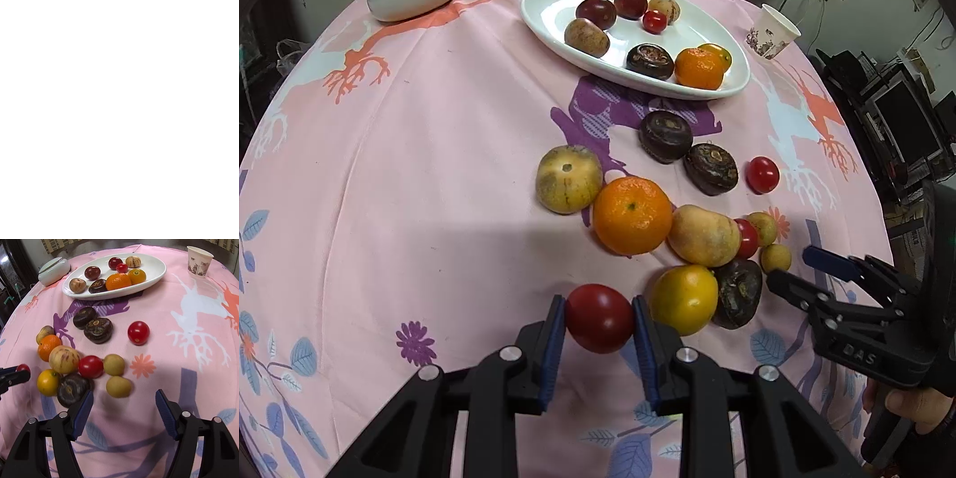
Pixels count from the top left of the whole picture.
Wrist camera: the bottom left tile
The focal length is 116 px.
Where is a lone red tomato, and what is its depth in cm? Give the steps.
Position in the image: (138, 333)
Endpoints: (127, 333), (149, 333)
Apparent size = 149 - 127 = 22 px
True size: about 2.9 cm
Depth = focal length * true size / apparent size = 116 * 2.9 / 22 = 15.3 cm
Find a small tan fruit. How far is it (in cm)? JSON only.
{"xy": [118, 386], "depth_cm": 12.3}
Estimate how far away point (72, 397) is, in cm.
12.1
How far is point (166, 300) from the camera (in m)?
0.181
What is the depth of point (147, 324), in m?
0.168
